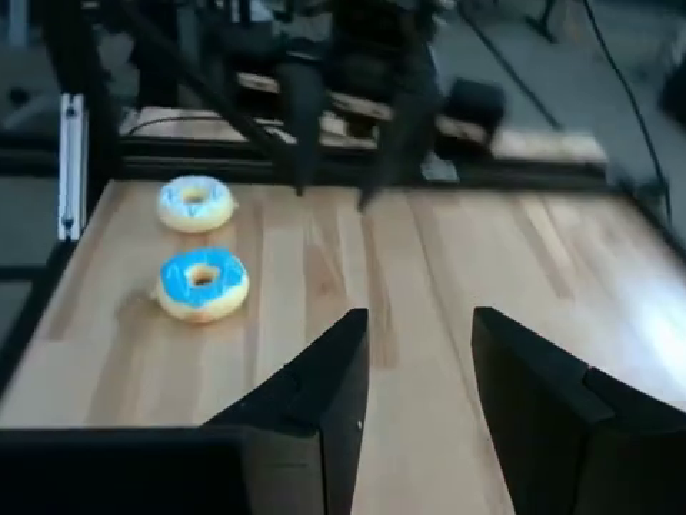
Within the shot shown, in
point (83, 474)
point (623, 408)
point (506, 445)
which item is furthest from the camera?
point (506, 445)

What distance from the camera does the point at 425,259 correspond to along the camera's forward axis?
53.6 cm

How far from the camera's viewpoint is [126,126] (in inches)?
26.12

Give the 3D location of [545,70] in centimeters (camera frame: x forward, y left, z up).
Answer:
(345.3, -157.0, 144.9)

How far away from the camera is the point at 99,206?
55.4cm

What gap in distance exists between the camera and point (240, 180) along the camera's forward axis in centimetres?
61.0

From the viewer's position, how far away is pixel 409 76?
29.1cm

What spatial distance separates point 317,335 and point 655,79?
4.377m

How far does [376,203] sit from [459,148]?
291mm

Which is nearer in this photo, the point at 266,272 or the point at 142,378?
the point at 142,378

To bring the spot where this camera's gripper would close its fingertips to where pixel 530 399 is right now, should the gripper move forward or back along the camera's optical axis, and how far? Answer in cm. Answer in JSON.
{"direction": "back", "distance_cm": 3.7}

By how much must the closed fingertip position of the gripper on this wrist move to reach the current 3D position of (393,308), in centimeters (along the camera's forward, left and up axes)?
(37.1, -3.2, -3.5)

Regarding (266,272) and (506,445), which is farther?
(266,272)

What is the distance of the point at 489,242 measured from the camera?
0.571 metres

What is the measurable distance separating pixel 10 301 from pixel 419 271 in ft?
1.307

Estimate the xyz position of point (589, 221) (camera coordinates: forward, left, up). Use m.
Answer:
(0.626, -0.349, 0.051)

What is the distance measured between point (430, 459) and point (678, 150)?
10.498ft

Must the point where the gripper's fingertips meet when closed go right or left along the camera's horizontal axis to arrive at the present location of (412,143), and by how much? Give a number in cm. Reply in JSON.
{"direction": "right", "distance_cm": 2.4}

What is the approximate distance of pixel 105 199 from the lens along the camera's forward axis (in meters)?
0.563

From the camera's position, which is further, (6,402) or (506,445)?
(6,402)

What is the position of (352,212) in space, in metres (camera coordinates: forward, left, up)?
(0.589, -0.013, 0.057)

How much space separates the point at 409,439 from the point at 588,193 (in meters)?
0.498

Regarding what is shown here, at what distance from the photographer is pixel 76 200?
52.1 cm

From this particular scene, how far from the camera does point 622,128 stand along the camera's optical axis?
2.842 m

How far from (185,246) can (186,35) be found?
0.226m

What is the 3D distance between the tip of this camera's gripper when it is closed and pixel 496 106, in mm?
219

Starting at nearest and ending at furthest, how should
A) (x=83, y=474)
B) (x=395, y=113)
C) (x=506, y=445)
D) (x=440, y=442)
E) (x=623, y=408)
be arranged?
(x=83, y=474) < (x=623, y=408) < (x=506, y=445) < (x=395, y=113) < (x=440, y=442)
